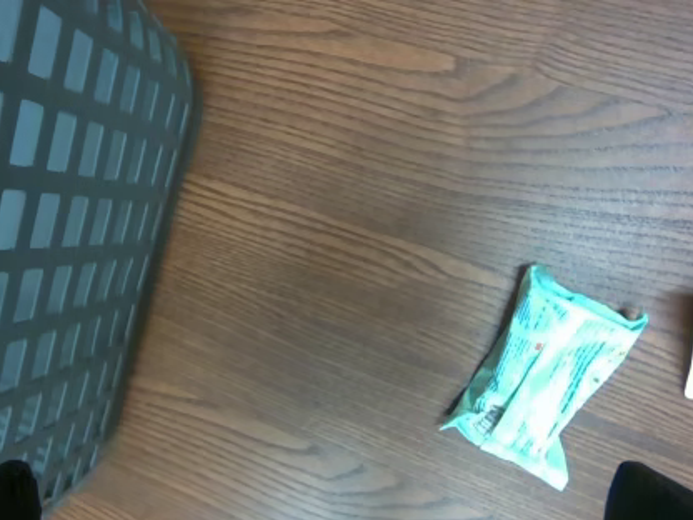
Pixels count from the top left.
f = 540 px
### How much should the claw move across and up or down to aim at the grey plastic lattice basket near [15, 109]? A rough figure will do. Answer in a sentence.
Getting the TCP in line with the grey plastic lattice basket takes 114mm left and 48mm up.

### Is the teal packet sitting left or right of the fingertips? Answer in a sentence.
To grasp the teal packet, the jaws have to slide right.

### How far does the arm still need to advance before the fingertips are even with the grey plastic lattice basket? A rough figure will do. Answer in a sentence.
In the pointing direction, the distance still to close between the jaws and the grey plastic lattice basket is 147mm.

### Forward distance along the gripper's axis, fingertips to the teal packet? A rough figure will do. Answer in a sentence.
The forward distance from the fingertips along the gripper's axis to the teal packet is 224mm.

